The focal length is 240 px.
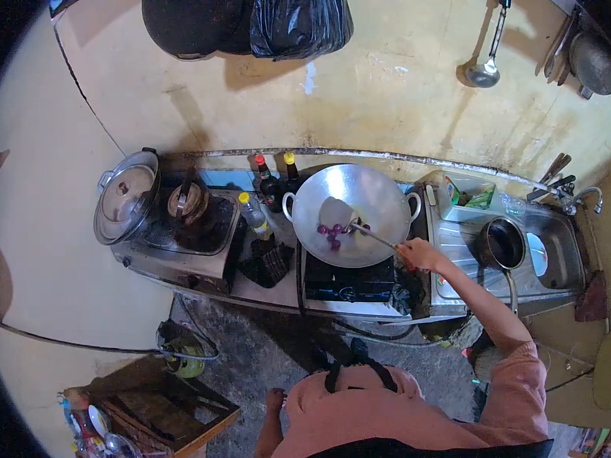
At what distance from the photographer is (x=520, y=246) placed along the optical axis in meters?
0.548

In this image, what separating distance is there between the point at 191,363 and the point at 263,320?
49.4cm

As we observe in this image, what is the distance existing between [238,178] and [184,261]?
1.286ft

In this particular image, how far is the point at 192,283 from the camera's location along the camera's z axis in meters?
0.764

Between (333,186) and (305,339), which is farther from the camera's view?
(305,339)

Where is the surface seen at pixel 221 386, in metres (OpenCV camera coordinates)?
(-0.503, 0.879, 1.051)

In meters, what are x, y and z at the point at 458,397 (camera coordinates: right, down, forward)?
(0.945, 1.105, 0.977)

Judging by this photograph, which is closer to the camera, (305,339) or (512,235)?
(512,235)

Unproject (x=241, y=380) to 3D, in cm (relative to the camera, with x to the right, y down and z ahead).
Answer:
(-38.6, 84.6, 108.7)

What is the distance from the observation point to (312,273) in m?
0.711

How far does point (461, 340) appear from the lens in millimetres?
843

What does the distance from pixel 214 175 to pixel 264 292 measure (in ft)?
1.688

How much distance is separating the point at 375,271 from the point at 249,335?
89.7 cm

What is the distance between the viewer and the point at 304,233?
65.9 cm

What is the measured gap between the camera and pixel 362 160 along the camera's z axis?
729 millimetres

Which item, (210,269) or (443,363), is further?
(443,363)

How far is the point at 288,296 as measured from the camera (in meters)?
0.778

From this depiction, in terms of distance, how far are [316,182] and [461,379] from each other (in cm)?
148.0

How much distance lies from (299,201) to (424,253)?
39.1 cm

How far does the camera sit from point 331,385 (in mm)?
386

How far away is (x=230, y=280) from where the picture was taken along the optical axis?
2.620 ft
